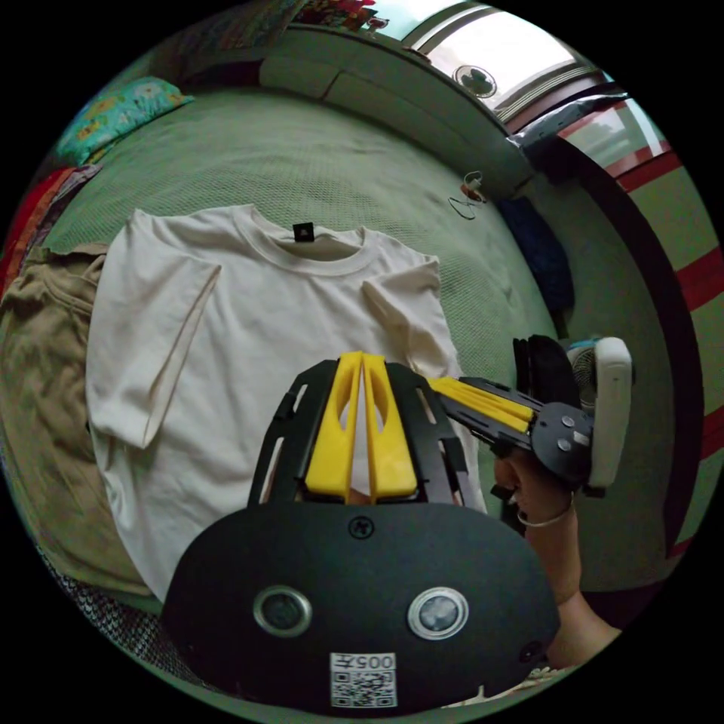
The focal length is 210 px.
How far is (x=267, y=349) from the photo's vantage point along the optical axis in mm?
206

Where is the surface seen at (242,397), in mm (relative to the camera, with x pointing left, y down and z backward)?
(120, 29, -185)

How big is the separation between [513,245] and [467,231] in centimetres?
60.4

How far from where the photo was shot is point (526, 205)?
34.04 inches

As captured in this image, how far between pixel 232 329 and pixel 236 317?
0.013 meters

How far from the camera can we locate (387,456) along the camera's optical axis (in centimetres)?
7.0

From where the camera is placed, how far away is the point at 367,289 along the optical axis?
0.909ft

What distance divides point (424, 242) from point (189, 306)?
0.438 meters

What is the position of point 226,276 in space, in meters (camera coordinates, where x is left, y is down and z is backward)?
(0.154, -0.101, -0.192)

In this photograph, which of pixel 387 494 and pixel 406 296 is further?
pixel 406 296

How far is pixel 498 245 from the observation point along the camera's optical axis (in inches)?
27.48

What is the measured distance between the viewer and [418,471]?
0.066 meters

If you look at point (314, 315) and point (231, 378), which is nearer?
point (231, 378)

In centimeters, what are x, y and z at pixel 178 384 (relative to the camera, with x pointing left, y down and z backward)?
(17.8, 1.6, -15.4)

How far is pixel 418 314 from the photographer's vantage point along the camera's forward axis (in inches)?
12.39

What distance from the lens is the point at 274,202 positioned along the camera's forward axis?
0.246m

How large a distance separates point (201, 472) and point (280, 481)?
16.6 centimetres

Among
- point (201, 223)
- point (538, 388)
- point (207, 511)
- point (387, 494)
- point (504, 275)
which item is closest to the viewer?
point (387, 494)

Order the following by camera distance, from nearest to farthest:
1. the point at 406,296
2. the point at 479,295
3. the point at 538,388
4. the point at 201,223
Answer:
the point at 201,223
the point at 406,296
the point at 538,388
the point at 479,295

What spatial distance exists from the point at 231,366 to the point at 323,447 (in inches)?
6.46

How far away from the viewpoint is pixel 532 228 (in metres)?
0.862

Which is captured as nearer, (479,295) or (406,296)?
(406,296)

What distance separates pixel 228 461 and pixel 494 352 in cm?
50.1
